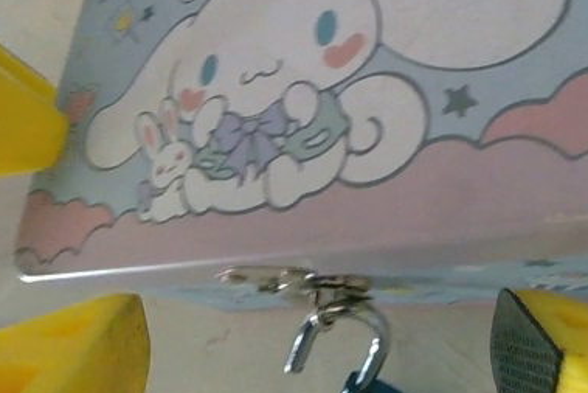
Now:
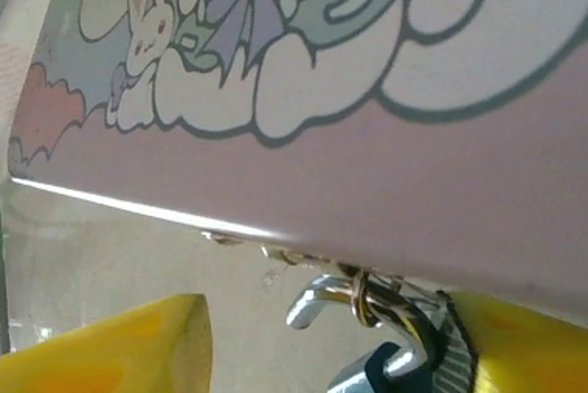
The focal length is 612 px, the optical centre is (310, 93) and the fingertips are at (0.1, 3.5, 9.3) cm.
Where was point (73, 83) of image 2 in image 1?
[92, 199]
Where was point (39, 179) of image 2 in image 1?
[68, 270]
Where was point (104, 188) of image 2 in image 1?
[150, 261]
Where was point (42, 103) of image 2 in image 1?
[54, 218]
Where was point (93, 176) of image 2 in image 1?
[137, 256]
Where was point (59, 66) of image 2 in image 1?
[69, 189]
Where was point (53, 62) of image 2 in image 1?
[60, 187]
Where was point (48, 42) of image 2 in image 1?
[50, 173]
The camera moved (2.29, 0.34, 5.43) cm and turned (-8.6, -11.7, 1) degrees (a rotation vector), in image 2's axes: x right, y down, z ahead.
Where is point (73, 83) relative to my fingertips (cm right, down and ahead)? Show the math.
Match in image 1: (92, 199)
Lens distortion: small
Corrected for the turn = (92, 199) rotated by (8.6, 11.7, -1) degrees = (228, 105)
Shift in x = 228 - 73 = 155 px
Pixels from centre = 228 - 310 = -82 px
Depth = (focal length × move right - pixels from centre × move ahead) / shift = (612 × 2.29 - (-82) × 5.43) / 155 = (1401.48 - (-445.26)) / 155 = 1846.74 / 155 = 11.9 cm
Right of the camera = (x - centre x) × depth / focal length = (73 - 310) × 11.9 / 612 = -4.6 cm
Down from the camera = (y - centre y) × depth / focal length = (83 - 93) × 11.9 / 612 = -0.2 cm
Offset = (right, down, depth) - fingertips = (-4.6, -0.2, 11.9) - (0.1, 3.5, 9.3) = (-4.7, -3.7, 2.6) cm
Between the fingers? no
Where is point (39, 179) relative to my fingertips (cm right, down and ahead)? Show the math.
Match in image 1: (68, 270)
Lens distortion: small
Corrected for the turn = (68, 270) rotated by (8.6, 11.7, -1) degrees = (211, 170)
Shift in x = 211 - 39 = 172 px
Pixels from centre = 211 - 310 = -99 px
Depth = (focal length × move right - pixels from centre × move ahead) / shift = (612 × 2.29 - (-99) × 5.43) / 172 = (1401.48 - (-537.57)) / 172 = 1939.05 / 172 = 11.3 cm
Right of the camera = (x - centre x) × depth / focal length = (39 - 310) × 11.3 / 612 = -5.0 cm
Down from the camera = (y - centre y) × depth / focal length = (179 - 93) × 11.3 / 612 = 1.6 cm
Offset = (right, down, depth) - fingertips = (-5.0, 1.6, 11.3) - (0.1, 3.5, 9.3) = (-5.1, -1.9, 2.0) cm
Between the fingers? no
